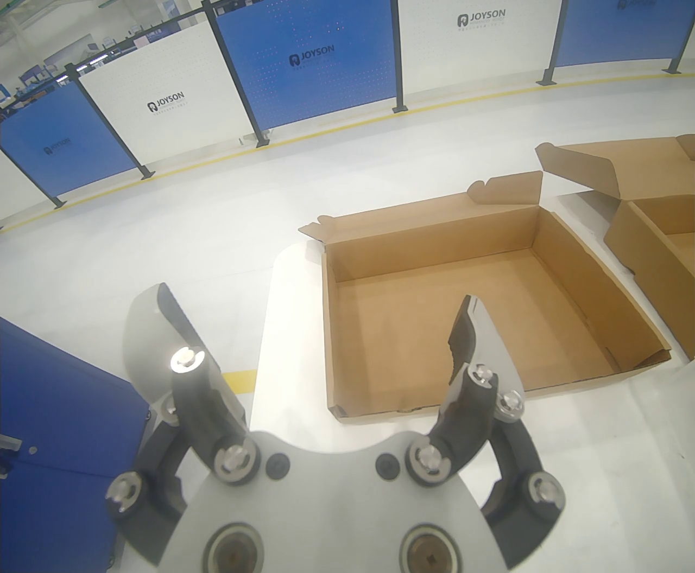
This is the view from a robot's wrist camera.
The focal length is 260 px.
Of pixel (94,500) and pixel (438,34), which lies nearer to the camera? Answer in JSON.
=> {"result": "pixel (94,500)"}
Depth to pixel (250,105), please. Measure in meters. Answer in JSON.
=> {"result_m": 2.55}
Let me know the depth of pixel (218,283). Measure in meters. Answer in JSON.
=> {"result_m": 1.56}
From this vantage point, how far off is pixel (223,71)? Measure in meters. Answer in JSON.
=> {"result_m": 2.29}
